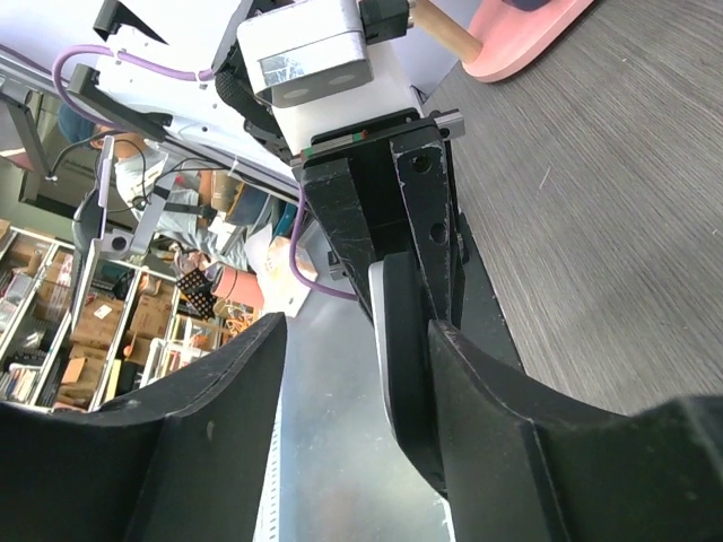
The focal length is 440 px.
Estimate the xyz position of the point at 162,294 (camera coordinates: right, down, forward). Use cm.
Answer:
(-178.7, 21.0, 391.4)

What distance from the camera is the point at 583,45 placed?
45.8 cm

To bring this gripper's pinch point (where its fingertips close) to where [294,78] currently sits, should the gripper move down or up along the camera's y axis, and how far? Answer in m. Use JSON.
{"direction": "up", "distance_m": 0.083}

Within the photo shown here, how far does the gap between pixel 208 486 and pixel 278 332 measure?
0.060m

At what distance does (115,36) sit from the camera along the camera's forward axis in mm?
391

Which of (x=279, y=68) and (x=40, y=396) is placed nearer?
(x=279, y=68)

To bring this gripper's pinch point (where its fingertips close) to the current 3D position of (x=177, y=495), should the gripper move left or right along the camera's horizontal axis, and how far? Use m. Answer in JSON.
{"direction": "left", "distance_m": 0.024}

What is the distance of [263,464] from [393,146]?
12.9 centimetres

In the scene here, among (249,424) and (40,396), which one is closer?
(249,424)

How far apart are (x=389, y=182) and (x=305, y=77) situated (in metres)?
0.069

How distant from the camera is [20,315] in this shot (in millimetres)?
3193

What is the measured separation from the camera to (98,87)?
399mm

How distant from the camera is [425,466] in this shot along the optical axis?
0.136 metres

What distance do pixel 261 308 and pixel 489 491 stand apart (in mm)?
828

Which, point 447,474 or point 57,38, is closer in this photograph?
point 447,474

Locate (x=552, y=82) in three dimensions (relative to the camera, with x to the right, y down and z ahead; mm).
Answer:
(207, -205, 478)

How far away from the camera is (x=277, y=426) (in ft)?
2.459

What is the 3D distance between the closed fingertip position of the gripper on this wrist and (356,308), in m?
0.519

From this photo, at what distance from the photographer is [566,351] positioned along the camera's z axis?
0.360 meters

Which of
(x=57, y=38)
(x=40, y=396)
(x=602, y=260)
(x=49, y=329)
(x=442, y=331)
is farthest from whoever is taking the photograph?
(x=49, y=329)

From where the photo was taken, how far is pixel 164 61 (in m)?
0.386

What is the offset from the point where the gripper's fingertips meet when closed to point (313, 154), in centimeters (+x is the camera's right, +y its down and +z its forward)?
(-1.9, -6.9, 4.3)

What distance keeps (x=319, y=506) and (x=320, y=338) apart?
25.4 cm

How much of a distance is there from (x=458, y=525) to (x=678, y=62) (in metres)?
0.426

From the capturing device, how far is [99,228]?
2.020 ft

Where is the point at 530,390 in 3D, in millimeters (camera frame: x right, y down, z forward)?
(31, 23, 83)

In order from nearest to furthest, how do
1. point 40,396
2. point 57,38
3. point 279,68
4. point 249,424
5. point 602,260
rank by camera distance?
point 249,424 < point 279,68 < point 602,260 < point 57,38 < point 40,396
